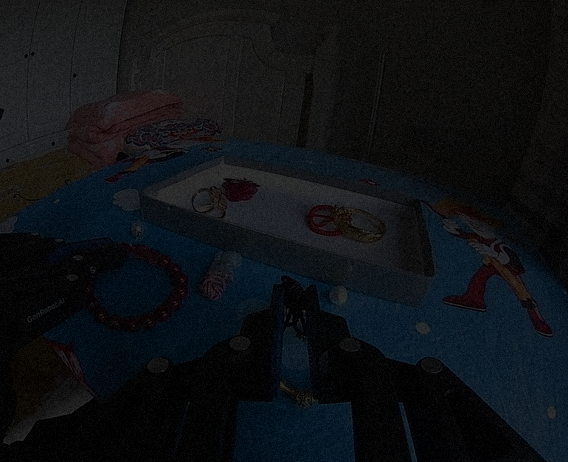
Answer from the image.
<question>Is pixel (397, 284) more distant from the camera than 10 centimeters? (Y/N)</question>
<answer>Y.</answer>
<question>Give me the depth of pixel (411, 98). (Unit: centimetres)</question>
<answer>70.3 centimeters.</answer>
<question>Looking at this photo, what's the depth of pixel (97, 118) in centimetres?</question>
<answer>87.5 centimeters.</answer>
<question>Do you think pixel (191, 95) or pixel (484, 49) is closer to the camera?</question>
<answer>Pixel (484, 49).</answer>
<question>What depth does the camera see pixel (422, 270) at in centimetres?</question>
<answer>20.5 centimeters.</answer>
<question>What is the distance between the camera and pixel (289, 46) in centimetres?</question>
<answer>85.0 centimeters.</answer>
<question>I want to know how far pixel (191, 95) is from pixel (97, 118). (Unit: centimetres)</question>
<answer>49.9 centimeters.</answer>
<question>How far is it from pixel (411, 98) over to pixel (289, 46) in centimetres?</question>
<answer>51.7 centimeters.</answer>
